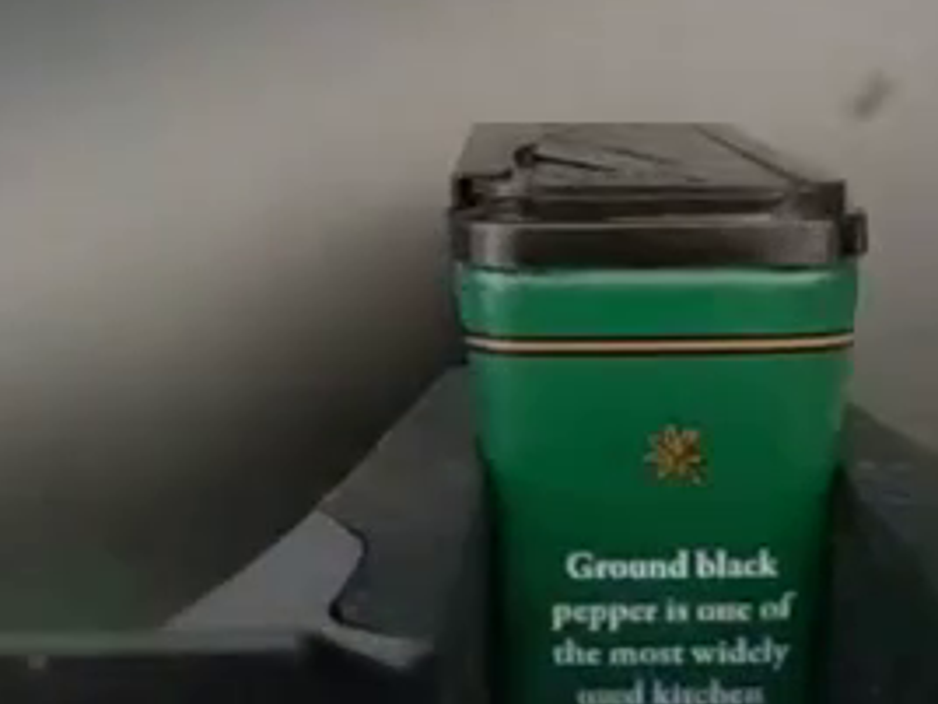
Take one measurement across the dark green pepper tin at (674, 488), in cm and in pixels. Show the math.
Real size ~ 2.4 cm
Endpoints: (495, 488), (831, 488)
Size in pixels = 831 - 495 = 336 px
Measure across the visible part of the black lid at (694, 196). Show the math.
Real size ~ 2.7 cm
Endpoints: (453, 196), (845, 196)
Size in pixels = 845 - 453 = 392 px
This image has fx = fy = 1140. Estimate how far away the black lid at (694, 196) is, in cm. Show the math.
Distance = focal length * real size / size in pixels = 1140 * 2.7 / 392 = 7.9 cm
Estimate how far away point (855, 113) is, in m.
0.191
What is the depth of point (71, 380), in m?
0.165
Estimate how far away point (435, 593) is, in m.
0.064
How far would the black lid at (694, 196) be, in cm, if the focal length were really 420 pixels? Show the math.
Distance = focal length * real size / size in pixels = 420 * 2.7 / 392 = 2.9 cm
